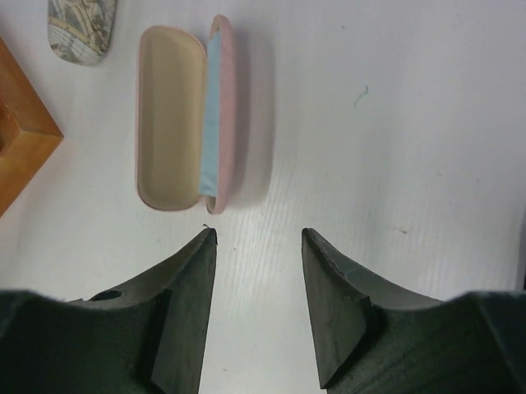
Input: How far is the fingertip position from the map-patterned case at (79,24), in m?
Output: 0.303 m away.
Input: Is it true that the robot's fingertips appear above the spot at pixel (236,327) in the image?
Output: Yes.
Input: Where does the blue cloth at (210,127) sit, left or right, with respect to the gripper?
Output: Pretty sure it's left.
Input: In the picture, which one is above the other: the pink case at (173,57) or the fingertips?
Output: The pink case at (173,57) appears above the fingertips in the picture.
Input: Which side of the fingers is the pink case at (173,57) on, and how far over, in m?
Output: About 0.076 m to the left.
